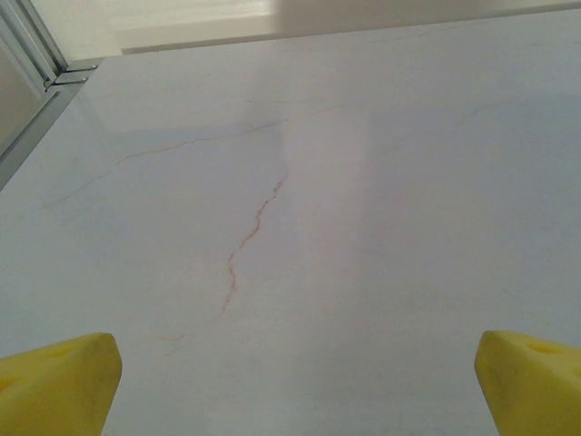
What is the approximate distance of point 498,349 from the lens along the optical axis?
0.084 meters

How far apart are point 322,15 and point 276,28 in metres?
0.054

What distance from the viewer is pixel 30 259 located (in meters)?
0.211

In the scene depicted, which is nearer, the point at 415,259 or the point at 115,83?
the point at 415,259

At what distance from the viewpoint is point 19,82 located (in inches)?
16.12

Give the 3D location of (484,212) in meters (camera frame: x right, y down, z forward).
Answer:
(0.109, -0.003, 0.200)

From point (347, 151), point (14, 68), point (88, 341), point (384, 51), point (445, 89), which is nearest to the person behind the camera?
point (88, 341)

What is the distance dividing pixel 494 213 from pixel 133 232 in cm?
21.1

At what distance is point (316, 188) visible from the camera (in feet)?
0.741

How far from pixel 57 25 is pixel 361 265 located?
1.502ft

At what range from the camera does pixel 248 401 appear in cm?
14.7

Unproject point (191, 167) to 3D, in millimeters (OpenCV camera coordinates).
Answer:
(-71, -35, 253)

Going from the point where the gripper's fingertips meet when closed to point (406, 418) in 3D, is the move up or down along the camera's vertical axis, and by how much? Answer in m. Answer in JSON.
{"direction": "down", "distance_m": 0.043}

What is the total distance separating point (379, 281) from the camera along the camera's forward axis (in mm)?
178

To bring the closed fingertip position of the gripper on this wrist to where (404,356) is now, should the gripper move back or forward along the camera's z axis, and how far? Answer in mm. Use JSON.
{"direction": "forward", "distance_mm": 59}

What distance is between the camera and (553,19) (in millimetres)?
349

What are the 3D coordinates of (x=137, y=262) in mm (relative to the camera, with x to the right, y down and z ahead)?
(-87, 26, 201)

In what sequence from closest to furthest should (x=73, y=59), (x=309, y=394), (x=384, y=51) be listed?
(x=309, y=394), (x=384, y=51), (x=73, y=59)

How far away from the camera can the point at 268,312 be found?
173 millimetres

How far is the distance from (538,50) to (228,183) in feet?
0.980

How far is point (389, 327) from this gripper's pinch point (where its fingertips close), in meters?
0.082

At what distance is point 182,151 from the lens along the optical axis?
267mm

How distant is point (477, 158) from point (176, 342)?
0.685ft

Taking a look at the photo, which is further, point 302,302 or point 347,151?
point 347,151

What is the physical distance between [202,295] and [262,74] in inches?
9.08

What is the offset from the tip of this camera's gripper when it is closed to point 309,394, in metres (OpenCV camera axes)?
(0.006, 0.038, 0.053)
